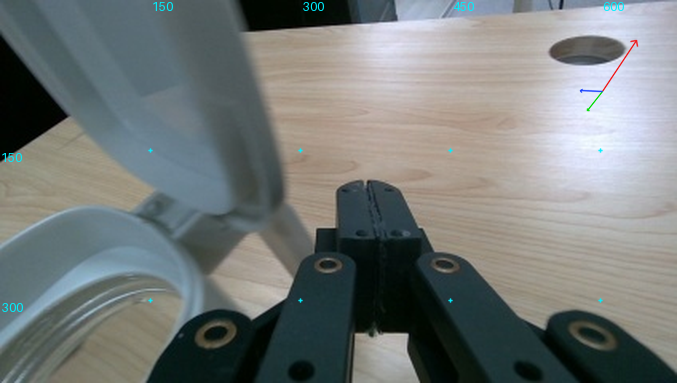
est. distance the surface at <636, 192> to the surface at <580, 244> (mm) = 46
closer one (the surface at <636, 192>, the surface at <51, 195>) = surface at <636, 192>
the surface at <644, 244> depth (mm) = 153
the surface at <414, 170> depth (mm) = 222
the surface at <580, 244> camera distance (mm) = 160
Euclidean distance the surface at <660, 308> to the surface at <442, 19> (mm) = 334
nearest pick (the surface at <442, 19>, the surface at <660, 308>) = surface at <660, 308>
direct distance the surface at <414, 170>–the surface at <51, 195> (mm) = 320
